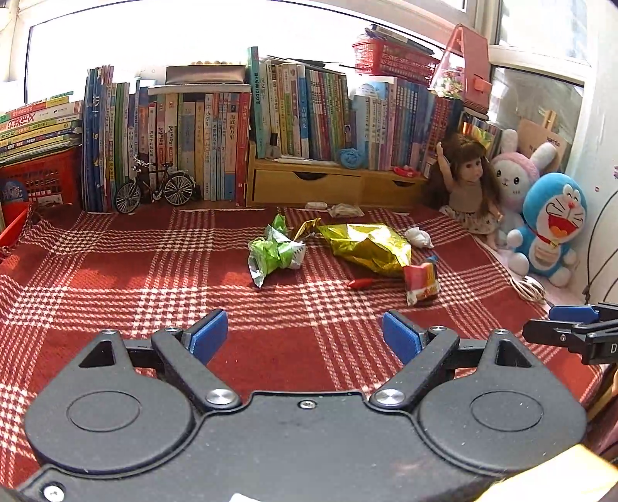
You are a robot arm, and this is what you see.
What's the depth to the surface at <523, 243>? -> 49.3 cm, roughly.
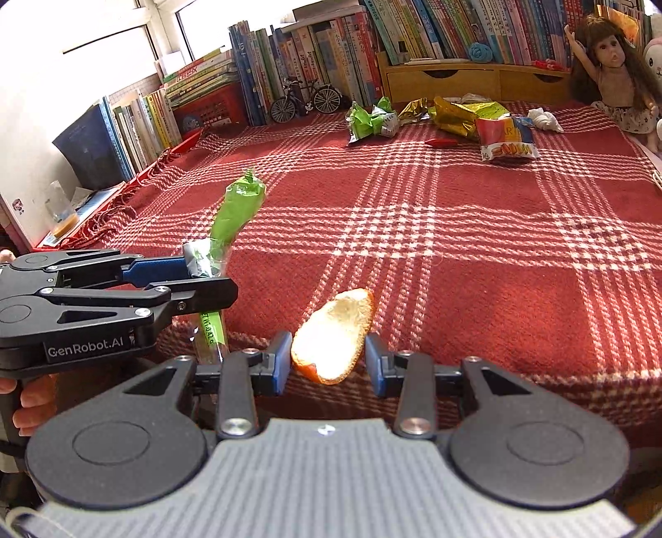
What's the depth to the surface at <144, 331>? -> 11.1 cm, roughly.
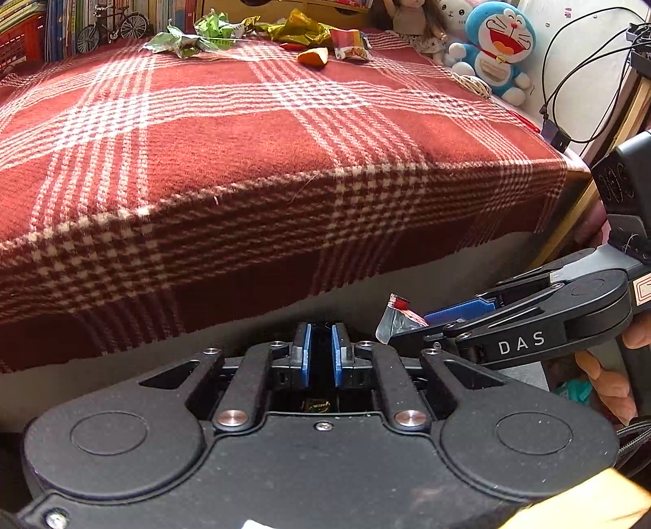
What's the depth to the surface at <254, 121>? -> 21.8 cm, roughly.
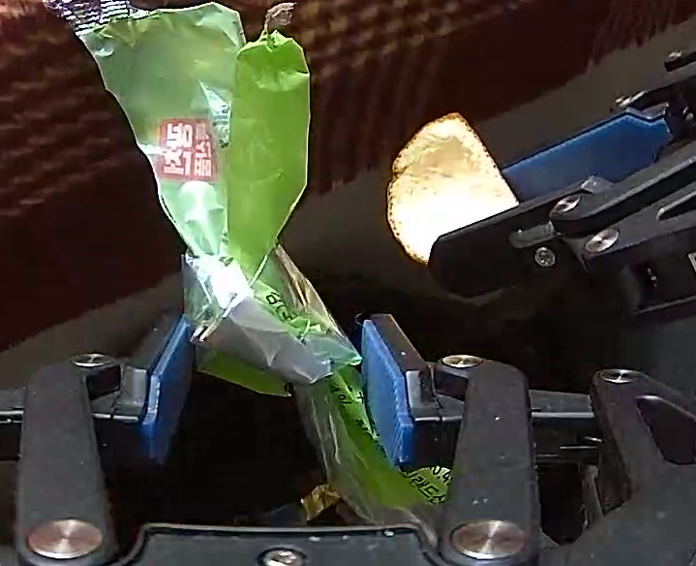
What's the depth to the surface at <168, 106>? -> 15.7 cm, roughly.
